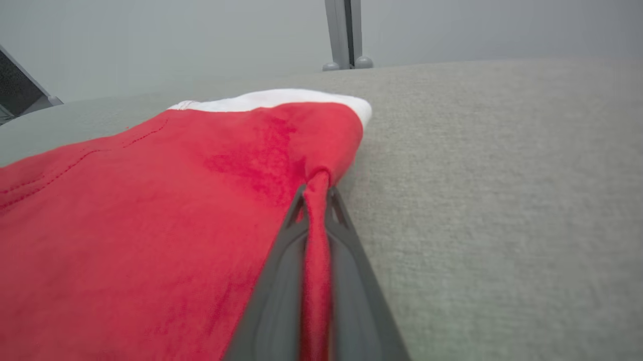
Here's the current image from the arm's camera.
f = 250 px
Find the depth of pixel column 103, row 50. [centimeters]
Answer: About 60.6 cm.
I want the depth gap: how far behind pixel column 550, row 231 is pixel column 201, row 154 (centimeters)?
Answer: About 5.4 cm.
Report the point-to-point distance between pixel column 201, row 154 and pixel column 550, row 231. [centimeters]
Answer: About 19.4 cm.
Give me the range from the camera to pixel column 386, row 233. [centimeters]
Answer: About 11.8 cm.
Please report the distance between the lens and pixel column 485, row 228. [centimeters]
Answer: About 11.2 cm.
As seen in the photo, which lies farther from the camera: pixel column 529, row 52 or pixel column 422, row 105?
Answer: Pixel column 529, row 52.
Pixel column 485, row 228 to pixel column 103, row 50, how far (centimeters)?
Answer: About 87.2 cm.
